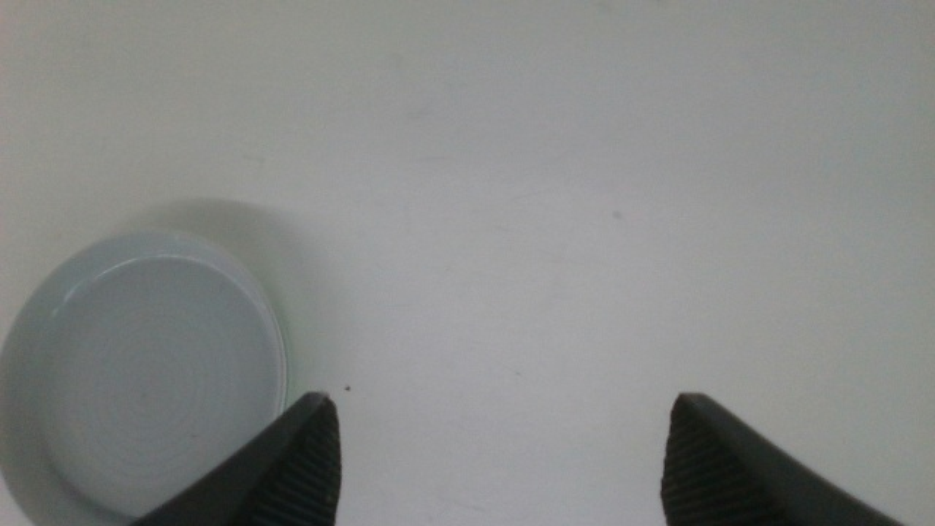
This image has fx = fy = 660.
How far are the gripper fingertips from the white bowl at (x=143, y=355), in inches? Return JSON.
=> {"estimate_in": 13.5}
